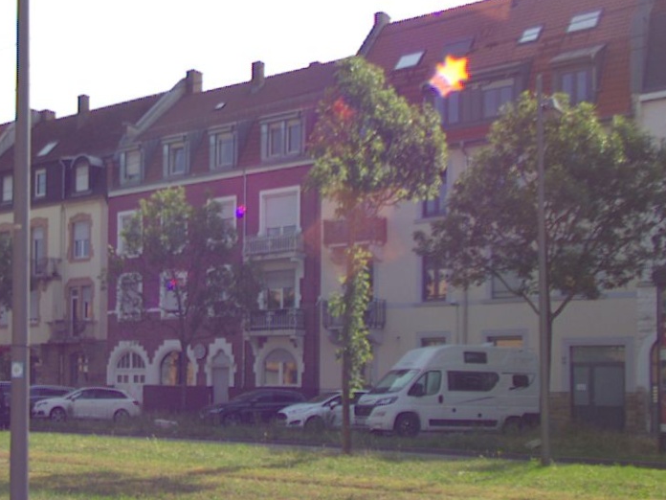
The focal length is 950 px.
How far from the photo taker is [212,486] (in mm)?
11881

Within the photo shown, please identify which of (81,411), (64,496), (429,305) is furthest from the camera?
(429,305)

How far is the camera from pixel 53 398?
1335 inches

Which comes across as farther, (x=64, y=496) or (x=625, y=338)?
(x=625, y=338)

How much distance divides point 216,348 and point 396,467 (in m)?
29.5

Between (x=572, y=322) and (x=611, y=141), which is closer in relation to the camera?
(x=611, y=141)

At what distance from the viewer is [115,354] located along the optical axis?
46.9m

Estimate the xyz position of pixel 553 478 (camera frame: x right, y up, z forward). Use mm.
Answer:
(2989, -3141, 14374)

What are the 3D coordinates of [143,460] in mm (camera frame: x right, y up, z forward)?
(-3086, -3359, 15470)

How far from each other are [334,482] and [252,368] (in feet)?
99.7

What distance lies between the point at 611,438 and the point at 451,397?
13.8ft

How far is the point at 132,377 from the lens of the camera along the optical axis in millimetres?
46469

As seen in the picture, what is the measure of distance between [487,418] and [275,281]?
52.2 ft

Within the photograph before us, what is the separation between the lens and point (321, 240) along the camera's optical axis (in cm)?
4226

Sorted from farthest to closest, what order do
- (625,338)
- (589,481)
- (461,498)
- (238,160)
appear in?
1. (238,160)
2. (625,338)
3. (589,481)
4. (461,498)

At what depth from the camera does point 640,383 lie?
118 ft

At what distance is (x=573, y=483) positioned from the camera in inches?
555

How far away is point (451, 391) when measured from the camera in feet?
94.4

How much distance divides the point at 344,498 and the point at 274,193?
33385 mm

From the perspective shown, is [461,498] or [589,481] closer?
[461,498]

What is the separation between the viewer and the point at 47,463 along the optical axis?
14292 mm

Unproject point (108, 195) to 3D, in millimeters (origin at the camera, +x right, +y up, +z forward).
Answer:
(-11315, 2814, 48134)

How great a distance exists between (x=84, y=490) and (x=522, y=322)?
28989 mm
